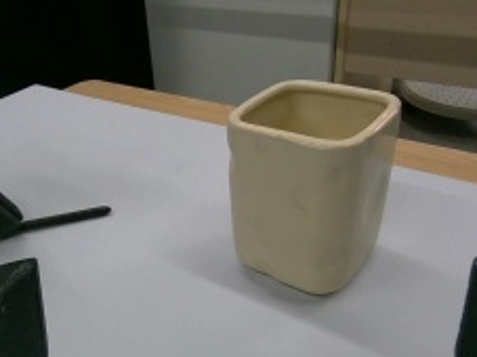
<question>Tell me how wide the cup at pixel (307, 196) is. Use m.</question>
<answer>0.095</answer>
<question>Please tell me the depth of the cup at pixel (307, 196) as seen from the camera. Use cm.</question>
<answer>23.9</answer>
